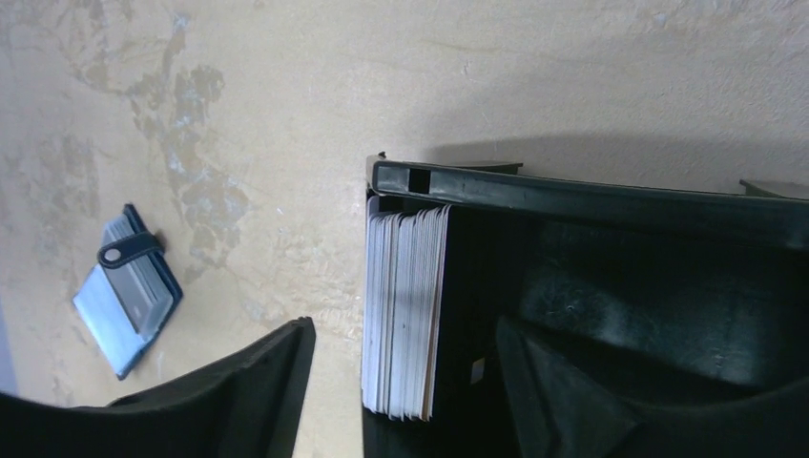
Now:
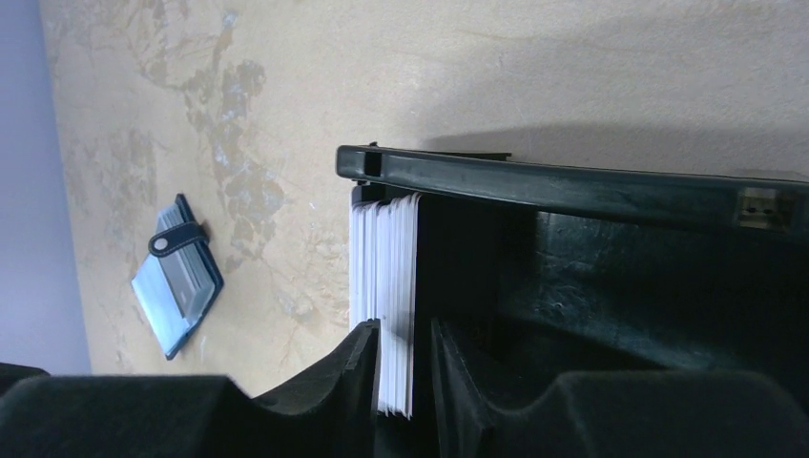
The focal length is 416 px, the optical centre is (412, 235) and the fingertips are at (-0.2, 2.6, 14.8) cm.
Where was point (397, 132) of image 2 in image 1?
[366, 136]
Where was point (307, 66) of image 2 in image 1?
[270, 72]
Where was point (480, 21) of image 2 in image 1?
[444, 32]
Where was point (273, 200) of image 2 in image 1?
[236, 207]
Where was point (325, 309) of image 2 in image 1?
[297, 313]
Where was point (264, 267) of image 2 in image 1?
[229, 275]
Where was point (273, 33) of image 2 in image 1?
[231, 39]
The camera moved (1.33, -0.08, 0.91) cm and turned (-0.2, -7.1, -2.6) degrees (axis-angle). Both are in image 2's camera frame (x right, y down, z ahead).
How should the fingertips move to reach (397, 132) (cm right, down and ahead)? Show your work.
In image 1: (366, 136)
Lens distortion: small
Corrected for the turn = (366, 136) rotated by (0.2, 7.1, 2.6) degrees = (422, 134)
Shift in x = 422 − 397 = 25 px
Pixels from centre = 422 − 412 = 10 px
Depth = (focal length × move right − pixels from centre × move ahead) ÷ shift = (416 × 1.33 − 10 × 0.91) ÷ 25 = (553.28 − 9.1) ÷ 25 = 544.18 ÷ 25 = 21.8 cm
Right of the camera = (x − centre x) × depth ÷ focal length = (397 − 412) × 21.8 ÷ 416 = -0.8 cm
Down from the camera = (y − centre y) × depth ÷ focal length = (132 − 235) × 21.8 ÷ 416 = -5.4 cm
From the fingertips = (right, down, depth) − fingertips = (-0.8, -5.4, 21.8) − (-0.2, 2.6, 14.8) = (-0.6, -8.0, 7.0) cm
If I closed now, would that point be between the fingertips? no
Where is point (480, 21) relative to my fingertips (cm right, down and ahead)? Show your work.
In image 1: (444, 32)
Lens distortion: small
Corrected for the turn = (444, 32) rotated by (0.2, 7.1, 2.6) degrees = (506, 29)
Shift in x = 506 − 480 = 26 px
Pixels from centre = 506 − 412 = 94 px
Depth = (focal length × move right − pixels from centre × move ahead) ÷ shift = (416 × 1.33 − 94 × 0.91) ÷ 26 = (553.28 − 85.54) ÷ 26 = 467.74 ÷ 26 = 18.0 cm
Right of the camera = (x − centre x) × depth ÷ focal length = (480 − 412) × 18.0 ÷ 416 = 2.9 cm
Down from the camera = (y − centre y) × depth ÷ focal length = (21 − 235) × 18.0 ÷ 416 = -9.3 cm
From the fingertips = (right, down, depth) − fingertips = (2.9, -9.3, 18.0) − (-0.2, 2.6, 14.8) = (3.1, -11.9, 3.2) cm
If I closed now, would that point be between the fingertips? no
